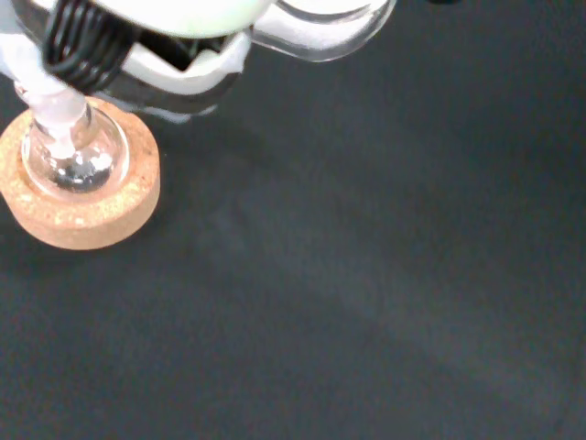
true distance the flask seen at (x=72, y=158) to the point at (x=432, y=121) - 9 in
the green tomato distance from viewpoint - no green tomato in this image
